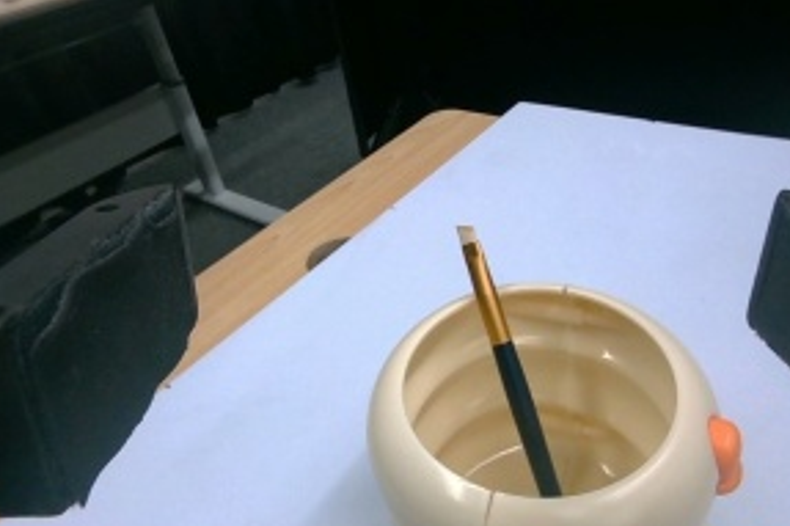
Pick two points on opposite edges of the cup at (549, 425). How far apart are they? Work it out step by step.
Real size ≈ 9.9 cm
Edge pixels: (370, 425), (730, 425)
Size in pixels = 730 − 370 = 360 px
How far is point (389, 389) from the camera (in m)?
0.180
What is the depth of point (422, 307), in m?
0.358
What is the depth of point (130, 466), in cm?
29.0
